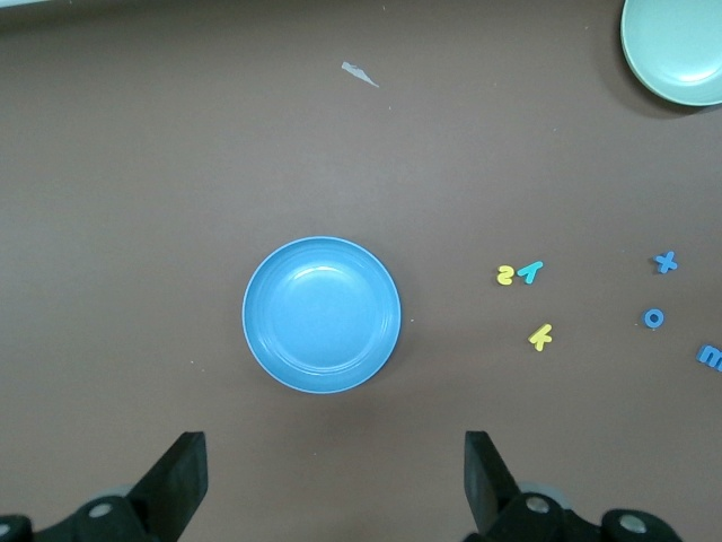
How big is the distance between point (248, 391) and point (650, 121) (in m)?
0.627

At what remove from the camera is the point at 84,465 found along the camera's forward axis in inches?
22.76

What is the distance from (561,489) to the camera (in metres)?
0.579

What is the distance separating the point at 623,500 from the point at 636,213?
0.382 metres

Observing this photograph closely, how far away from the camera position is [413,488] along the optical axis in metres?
0.579

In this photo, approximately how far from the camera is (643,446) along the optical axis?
0.577 meters

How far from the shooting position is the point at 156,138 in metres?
0.558

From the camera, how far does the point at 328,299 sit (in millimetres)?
562

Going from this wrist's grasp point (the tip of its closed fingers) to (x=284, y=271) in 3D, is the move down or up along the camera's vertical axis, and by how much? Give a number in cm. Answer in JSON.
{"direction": "up", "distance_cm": 6.8}

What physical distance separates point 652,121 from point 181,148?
607 millimetres

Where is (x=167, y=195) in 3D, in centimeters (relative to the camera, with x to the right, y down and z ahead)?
(-25.4, -10.3, 56.2)

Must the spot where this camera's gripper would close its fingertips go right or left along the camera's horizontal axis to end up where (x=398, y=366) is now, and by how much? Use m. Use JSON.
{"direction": "right", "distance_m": 0.055}

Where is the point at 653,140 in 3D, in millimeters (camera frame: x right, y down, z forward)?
(373, -175, 558)

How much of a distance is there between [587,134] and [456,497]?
1.654 ft

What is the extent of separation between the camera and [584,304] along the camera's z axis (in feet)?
1.863

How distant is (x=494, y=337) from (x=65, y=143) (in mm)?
609

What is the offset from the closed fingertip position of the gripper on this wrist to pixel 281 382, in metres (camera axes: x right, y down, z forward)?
(-0.094, 0.071, 0.386)

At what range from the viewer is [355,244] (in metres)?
0.538

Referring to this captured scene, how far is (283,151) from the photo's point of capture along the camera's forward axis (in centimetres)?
55.9

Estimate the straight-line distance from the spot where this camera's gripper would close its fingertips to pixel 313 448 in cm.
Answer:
44.9

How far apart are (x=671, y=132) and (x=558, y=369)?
338 millimetres

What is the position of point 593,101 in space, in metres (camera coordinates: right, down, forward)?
(0.294, -0.224, 0.556)
